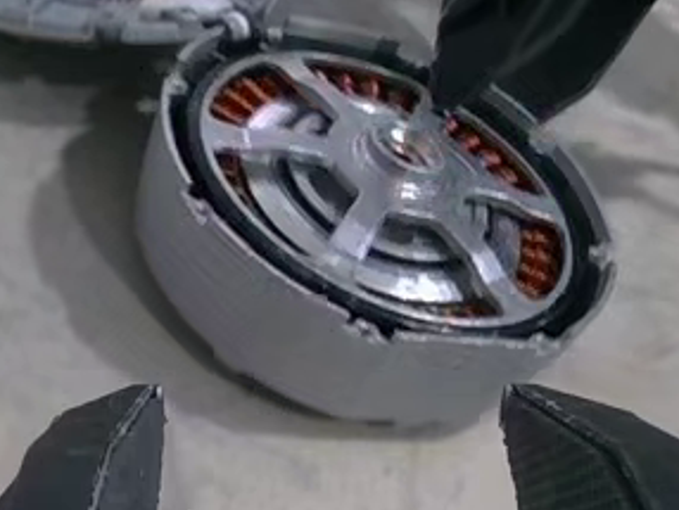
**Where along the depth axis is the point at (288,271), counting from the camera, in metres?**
0.152 meters

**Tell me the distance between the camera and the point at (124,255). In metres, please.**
0.173 meters

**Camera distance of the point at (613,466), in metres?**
0.079 meters

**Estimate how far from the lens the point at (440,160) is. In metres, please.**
0.191 meters

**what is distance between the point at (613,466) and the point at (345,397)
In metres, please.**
0.084 meters

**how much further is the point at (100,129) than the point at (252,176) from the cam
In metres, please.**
0.027 meters

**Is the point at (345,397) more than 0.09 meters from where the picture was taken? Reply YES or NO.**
YES

